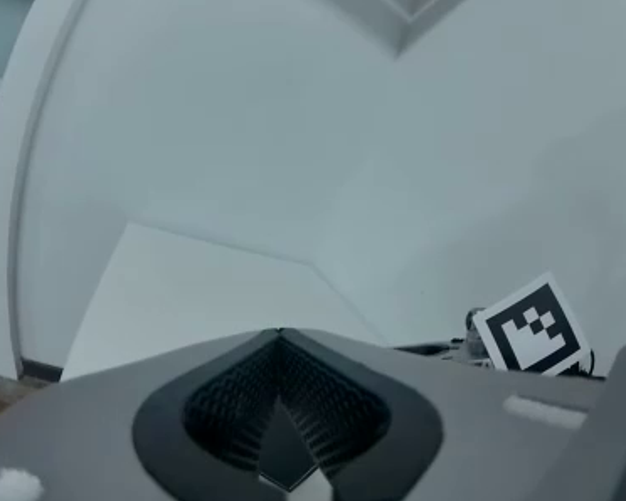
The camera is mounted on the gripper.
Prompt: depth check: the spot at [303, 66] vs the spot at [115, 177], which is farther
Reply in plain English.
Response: Of the two, the spot at [303, 66] and the spot at [115, 177], the farther is the spot at [303, 66].

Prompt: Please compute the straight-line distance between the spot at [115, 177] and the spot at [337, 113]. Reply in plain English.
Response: The distance of the spot at [115, 177] from the spot at [337, 113] is about 0.670 meters.

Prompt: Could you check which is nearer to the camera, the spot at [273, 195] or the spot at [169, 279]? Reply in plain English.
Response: When the spot at [273, 195] and the spot at [169, 279] are compared by distance to the camera, the closer is the spot at [169, 279].

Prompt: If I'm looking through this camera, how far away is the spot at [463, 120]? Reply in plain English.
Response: The image puts the spot at [463, 120] at a depth of 0.537 meters.

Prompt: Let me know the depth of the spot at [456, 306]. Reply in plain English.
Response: In this image, the depth of the spot at [456, 306] is roughly 0.509 meters.

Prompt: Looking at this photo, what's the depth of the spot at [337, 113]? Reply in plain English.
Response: The z-distance from the camera to the spot at [337, 113] is 0.720 meters.

